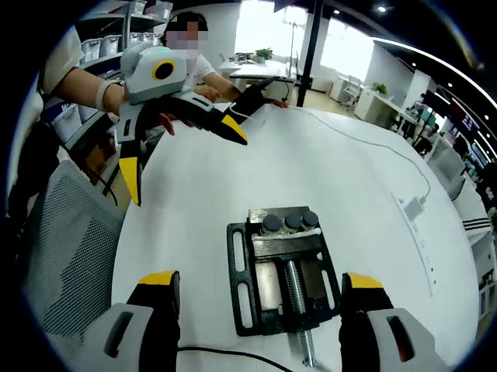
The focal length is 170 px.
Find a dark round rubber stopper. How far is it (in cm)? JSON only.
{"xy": [272, 222], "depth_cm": 16.9}
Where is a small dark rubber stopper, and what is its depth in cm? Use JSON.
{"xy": [292, 220], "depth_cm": 16.9}
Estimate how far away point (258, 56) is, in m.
2.224
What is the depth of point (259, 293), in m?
0.152
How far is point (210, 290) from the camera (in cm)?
17.0
